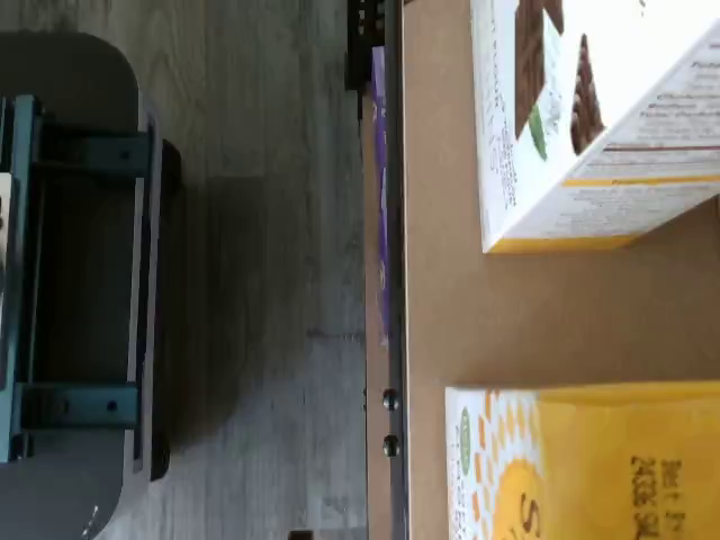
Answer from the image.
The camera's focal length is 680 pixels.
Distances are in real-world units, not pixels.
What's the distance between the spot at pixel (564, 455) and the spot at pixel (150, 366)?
65.0 centimetres
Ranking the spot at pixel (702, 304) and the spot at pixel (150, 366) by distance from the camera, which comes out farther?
the spot at pixel (150, 366)
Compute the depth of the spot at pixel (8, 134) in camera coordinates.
61.9 centimetres
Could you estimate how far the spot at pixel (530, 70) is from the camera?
18.2 centimetres
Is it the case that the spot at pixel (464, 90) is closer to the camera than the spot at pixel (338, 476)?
yes
